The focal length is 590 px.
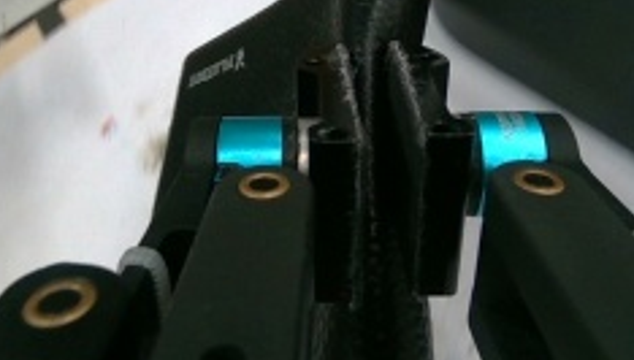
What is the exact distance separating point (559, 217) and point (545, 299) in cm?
1.1

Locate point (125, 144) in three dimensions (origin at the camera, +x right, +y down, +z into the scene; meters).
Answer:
(-0.097, -0.018, 0.298)

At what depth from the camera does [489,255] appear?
0.08 m

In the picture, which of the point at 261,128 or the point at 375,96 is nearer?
the point at 261,128

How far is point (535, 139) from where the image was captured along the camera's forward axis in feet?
0.29

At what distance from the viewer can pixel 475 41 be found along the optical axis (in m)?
0.23

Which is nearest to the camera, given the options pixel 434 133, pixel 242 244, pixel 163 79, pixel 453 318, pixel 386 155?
pixel 242 244

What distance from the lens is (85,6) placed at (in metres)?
0.44

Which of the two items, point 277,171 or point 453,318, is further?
point 453,318

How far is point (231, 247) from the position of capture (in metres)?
0.07

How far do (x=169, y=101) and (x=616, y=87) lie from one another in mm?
212

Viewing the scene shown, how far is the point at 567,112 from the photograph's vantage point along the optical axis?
0.691 feet

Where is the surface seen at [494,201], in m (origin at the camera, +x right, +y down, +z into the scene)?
(0.023, 0.003, 0.077)

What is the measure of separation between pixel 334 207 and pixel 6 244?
0.25m

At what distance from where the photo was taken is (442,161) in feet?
0.29

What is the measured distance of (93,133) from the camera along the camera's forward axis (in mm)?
314

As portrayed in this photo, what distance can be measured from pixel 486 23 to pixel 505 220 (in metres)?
0.16

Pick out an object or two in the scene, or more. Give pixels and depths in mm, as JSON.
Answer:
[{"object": "wallet", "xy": [375, 209], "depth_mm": 107}]
